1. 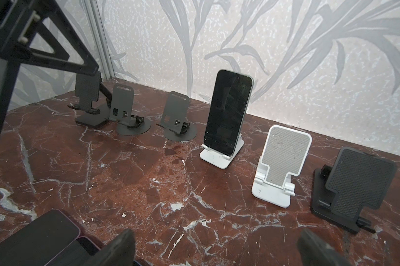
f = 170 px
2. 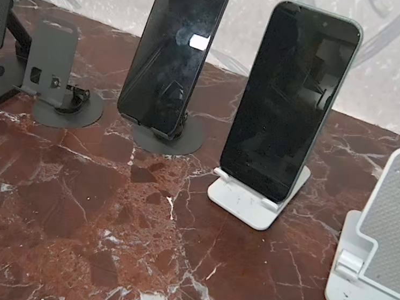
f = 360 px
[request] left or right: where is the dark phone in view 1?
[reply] Left
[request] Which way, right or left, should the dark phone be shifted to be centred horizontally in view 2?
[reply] Left
